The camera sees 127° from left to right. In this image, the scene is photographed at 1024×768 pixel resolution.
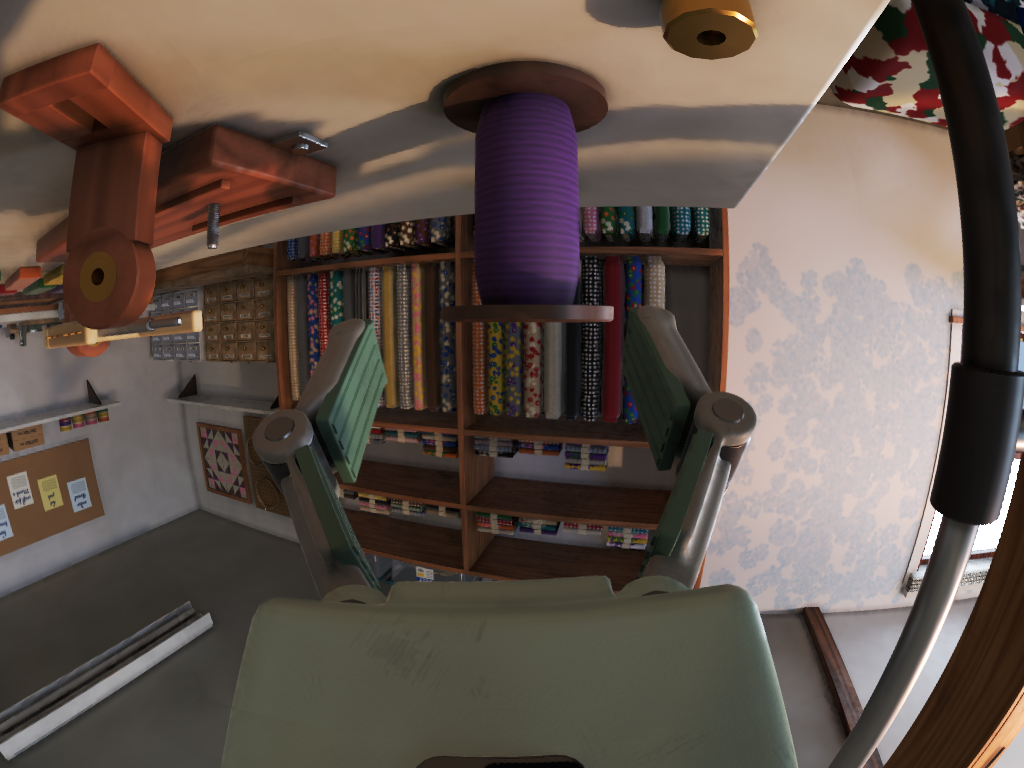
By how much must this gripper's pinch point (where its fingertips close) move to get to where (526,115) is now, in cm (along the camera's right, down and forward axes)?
(0.9, -9.6, 2.2)

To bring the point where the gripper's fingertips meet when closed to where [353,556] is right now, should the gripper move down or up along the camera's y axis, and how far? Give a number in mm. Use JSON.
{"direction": "down", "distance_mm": 40}

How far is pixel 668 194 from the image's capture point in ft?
1.08

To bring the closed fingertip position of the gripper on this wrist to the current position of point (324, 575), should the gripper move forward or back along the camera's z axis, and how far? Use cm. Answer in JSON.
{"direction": "back", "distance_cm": 5.9}

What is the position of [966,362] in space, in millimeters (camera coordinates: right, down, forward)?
(205, -10, 136)

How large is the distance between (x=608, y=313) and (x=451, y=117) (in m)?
0.11

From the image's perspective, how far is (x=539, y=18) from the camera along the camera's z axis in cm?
11.4

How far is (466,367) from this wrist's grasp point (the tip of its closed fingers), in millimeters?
1558

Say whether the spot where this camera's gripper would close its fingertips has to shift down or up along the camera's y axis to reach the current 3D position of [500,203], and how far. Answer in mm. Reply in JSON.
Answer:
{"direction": "up", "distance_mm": 61}

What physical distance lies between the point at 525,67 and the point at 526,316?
9.4cm

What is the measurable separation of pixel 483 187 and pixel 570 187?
34mm

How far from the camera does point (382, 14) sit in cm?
10.7

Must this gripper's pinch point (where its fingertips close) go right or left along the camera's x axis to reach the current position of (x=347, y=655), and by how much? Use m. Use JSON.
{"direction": "left", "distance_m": 0.017}

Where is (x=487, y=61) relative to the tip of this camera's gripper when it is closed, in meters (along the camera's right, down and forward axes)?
(-0.006, -0.112, 0.007)

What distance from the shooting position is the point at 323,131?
0.647 feet

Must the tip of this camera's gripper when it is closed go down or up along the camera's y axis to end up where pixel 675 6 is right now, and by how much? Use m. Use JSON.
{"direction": "up", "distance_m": 0.093}

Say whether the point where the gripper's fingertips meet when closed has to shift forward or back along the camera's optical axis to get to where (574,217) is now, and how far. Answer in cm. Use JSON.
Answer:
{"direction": "forward", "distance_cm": 3.9}

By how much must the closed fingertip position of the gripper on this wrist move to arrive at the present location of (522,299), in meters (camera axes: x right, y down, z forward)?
(0.007, -0.024, 0.036)

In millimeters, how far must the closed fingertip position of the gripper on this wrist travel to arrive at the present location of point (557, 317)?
32

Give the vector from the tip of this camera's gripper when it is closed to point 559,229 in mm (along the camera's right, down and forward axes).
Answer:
(21, -51, 33)
